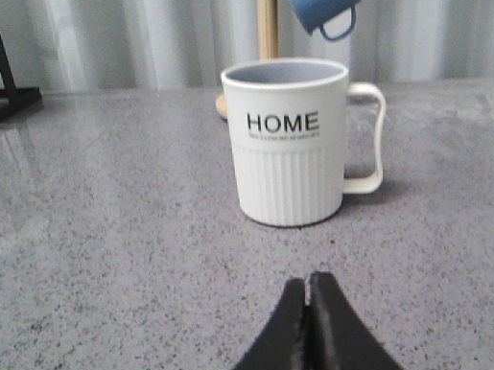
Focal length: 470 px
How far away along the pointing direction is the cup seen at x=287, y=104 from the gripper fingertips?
Approx. 175 millimeters.
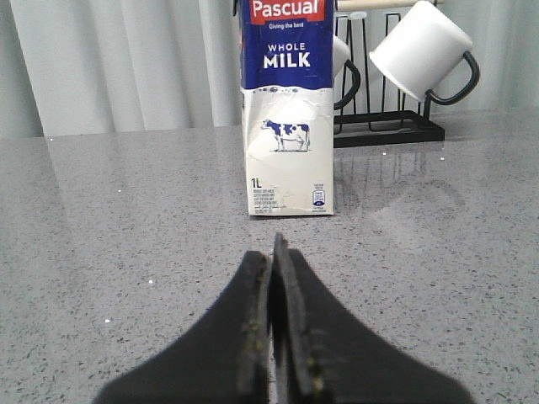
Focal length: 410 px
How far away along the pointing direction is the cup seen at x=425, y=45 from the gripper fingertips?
Approx. 405 millimeters.
